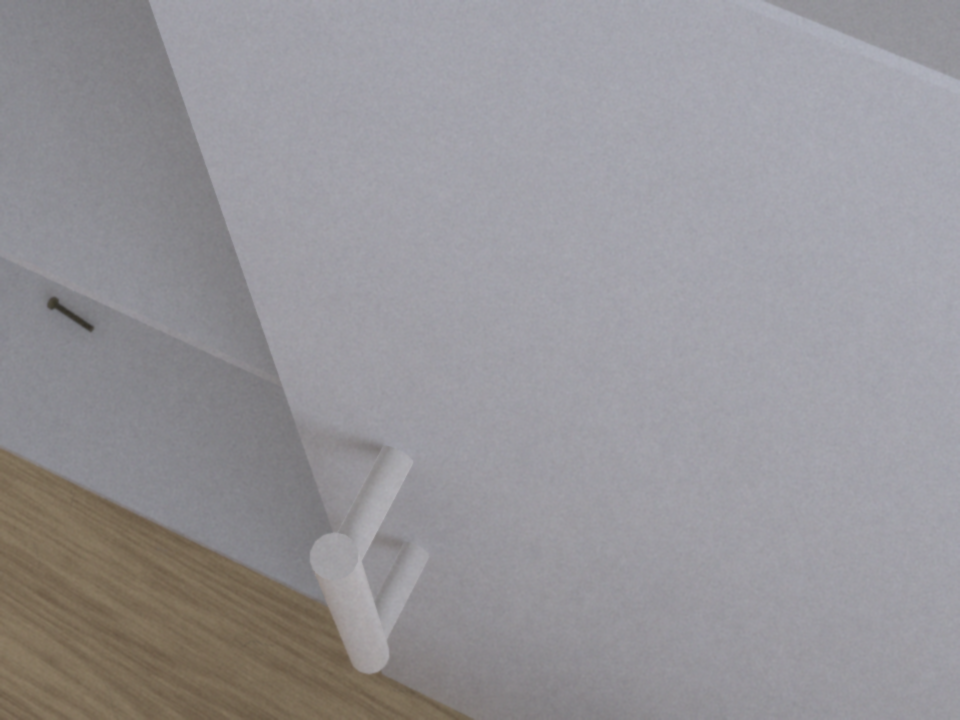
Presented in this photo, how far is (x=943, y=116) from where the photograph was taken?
0.681 ft

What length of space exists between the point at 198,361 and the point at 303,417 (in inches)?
13.66

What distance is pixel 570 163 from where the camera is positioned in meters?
0.261

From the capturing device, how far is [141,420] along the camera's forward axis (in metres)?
0.780

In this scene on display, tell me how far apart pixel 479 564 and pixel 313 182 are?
0.681ft

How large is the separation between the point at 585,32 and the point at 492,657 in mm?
403

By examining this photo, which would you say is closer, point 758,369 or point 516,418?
point 758,369

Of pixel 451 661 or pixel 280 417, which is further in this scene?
pixel 280 417

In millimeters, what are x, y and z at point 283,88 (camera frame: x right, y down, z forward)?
(-29, -41, 284)

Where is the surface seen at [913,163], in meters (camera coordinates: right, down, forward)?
(0.050, -0.023, 0.219)

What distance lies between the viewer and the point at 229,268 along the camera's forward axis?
0.500m

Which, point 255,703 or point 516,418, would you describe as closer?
point 516,418

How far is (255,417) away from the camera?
77.9 centimetres

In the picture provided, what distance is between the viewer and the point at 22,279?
31.63 inches

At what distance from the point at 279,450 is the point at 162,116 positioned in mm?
278

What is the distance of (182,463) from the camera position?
77.3 centimetres

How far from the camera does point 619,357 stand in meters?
0.318
